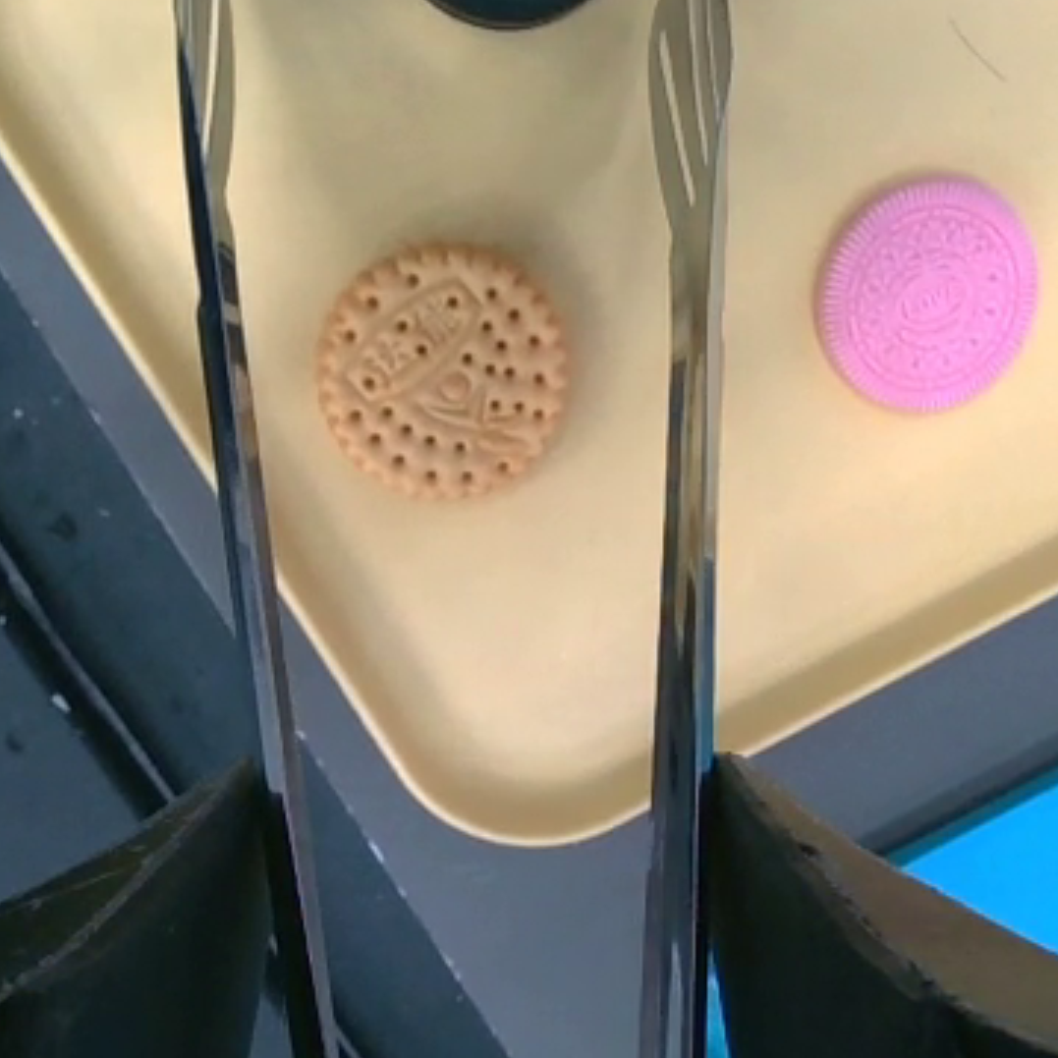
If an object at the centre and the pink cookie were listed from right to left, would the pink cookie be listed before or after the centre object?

before

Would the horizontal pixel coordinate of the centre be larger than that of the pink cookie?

no

